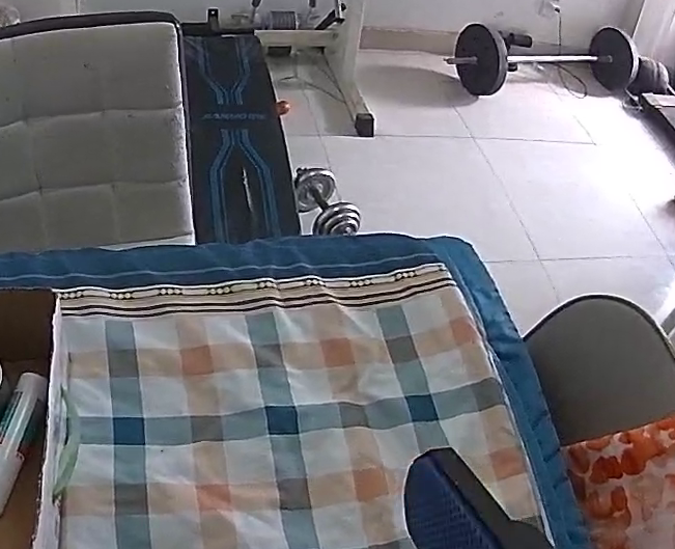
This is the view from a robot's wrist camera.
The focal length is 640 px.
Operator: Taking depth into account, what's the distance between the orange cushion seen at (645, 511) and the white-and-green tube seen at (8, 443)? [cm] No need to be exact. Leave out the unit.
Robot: 60
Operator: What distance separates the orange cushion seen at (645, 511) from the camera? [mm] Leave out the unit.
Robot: 546
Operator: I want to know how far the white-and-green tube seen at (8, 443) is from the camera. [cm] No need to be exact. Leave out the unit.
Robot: 48
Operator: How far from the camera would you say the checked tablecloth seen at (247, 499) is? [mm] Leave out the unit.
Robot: 529
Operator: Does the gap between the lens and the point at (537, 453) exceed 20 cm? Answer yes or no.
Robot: yes
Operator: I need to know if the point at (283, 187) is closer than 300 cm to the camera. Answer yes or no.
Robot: yes
